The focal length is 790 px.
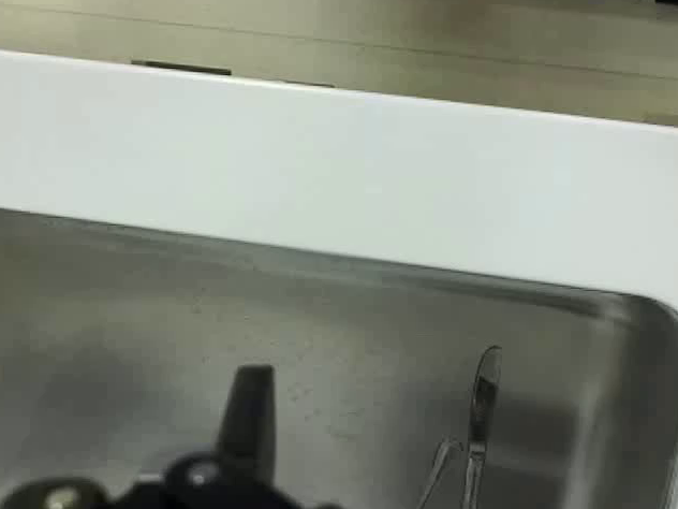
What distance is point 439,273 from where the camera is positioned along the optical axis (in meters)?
0.498

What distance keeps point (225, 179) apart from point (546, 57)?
1.908 feet

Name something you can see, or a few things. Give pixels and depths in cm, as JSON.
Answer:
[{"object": "knife", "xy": [476, 438], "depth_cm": 65.9}]

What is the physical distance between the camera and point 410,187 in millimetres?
471

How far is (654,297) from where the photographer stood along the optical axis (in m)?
0.480

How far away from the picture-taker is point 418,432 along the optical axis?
66.8 cm

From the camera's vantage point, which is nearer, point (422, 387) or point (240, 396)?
point (240, 396)

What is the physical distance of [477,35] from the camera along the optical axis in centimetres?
94.7

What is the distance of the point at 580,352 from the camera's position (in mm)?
635

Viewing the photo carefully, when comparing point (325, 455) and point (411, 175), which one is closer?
point (411, 175)

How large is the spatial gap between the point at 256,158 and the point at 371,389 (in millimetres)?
266

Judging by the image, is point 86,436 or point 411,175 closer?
point 411,175

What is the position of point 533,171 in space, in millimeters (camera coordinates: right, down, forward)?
(113, -48, 462)

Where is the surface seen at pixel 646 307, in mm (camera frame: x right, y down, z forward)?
(204, 36, 522)

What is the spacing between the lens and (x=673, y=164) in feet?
1.491

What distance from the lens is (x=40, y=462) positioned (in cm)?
72.0

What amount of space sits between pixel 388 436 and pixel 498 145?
310 millimetres

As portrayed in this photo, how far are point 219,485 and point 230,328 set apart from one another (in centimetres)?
56.7
